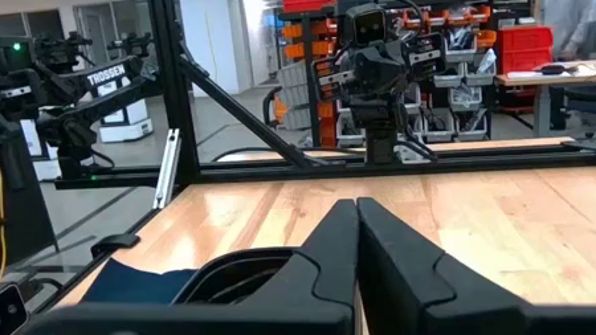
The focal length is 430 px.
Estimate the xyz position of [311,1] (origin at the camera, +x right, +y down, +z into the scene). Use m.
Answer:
(0.084, -0.981, 2.484)

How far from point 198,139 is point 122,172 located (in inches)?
6.48

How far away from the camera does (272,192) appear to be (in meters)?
0.703

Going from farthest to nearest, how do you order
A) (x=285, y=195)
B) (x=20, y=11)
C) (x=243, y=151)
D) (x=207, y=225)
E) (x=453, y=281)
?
(x=20, y=11) > (x=243, y=151) > (x=285, y=195) > (x=207, y=225) > (x=453, y=281)

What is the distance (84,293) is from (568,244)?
0.527 metres

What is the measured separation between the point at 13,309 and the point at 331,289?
1.477 ft

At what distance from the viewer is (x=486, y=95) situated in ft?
6.839

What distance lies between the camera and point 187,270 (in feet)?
1.570

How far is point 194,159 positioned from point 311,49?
6.481ft

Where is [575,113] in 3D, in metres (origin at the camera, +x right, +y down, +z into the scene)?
(1.854, -0.363, 2.775)

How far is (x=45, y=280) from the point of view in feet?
1.584

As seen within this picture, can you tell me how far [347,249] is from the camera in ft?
0.250

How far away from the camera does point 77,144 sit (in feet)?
2.577

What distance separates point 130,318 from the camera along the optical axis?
0.036 m

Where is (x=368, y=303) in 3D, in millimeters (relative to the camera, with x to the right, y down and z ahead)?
(15, 28, 89)

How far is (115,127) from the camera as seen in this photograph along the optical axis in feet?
12.603

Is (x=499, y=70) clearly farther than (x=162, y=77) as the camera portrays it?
Yes

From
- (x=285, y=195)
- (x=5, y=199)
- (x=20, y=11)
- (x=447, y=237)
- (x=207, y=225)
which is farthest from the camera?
(x=20, y=11)

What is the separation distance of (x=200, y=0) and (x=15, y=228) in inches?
136.86

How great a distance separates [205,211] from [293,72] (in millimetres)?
2246

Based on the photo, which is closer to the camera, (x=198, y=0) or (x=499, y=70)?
(x=499, y=70)

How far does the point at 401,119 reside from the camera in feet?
2.353

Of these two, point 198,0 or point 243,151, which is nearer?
point 243,151
